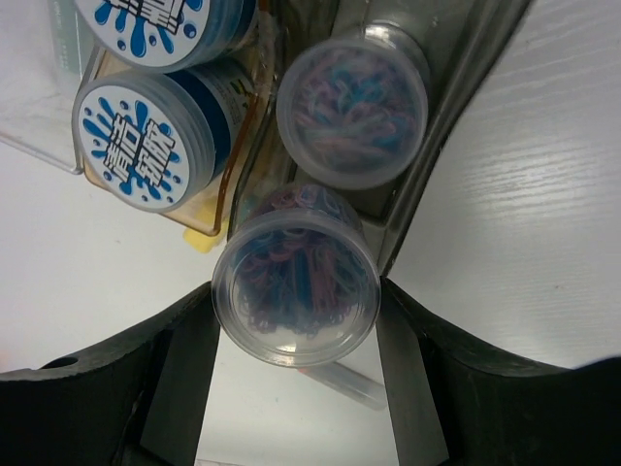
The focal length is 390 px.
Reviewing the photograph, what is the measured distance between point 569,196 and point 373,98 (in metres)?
0.12

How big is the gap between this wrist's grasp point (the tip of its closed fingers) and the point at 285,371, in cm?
23.3

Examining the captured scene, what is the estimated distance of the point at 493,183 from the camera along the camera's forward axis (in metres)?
0.20

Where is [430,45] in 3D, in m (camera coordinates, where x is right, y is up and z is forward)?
(0.054, 0.088, 0.176)

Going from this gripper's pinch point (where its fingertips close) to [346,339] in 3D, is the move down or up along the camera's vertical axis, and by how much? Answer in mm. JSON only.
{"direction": "down", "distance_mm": 19}

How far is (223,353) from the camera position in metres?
0.37

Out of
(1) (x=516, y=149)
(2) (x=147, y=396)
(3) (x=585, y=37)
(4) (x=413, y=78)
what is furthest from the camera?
(1) (x=516, y=149)

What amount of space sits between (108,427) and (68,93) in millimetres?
269

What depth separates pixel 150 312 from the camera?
37.6 centimetres

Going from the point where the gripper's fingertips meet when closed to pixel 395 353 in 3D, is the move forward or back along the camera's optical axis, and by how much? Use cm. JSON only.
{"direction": "back", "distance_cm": 3.6}

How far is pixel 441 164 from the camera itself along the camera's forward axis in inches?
8.09

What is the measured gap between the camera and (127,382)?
0.07 m

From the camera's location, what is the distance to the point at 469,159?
0.655 feet

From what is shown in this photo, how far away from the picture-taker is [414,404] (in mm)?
92

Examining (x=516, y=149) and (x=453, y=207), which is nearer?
(x=516, y=149)

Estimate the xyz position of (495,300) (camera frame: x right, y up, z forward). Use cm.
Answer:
(11.6, -4.1, 24.1)

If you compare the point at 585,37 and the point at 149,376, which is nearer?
the point at 149,376

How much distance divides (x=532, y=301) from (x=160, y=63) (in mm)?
236

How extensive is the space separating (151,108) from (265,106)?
0.153 feet

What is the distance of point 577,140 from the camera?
17.8 cm

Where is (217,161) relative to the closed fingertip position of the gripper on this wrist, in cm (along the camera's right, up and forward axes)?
(-3.8, 5.3, 2.7)

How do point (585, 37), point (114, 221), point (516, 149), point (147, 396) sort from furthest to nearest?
point (114, 221) → point (516, 149) → point (585, 37) → point (147, 396)

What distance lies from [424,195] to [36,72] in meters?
0.27

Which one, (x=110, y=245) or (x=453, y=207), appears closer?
(x=453, y=207)

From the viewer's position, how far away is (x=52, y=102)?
26.9 centimetres

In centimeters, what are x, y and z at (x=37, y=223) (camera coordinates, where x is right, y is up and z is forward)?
(-25.9, 1.1, 35.7)

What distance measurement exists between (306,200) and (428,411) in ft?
0.30
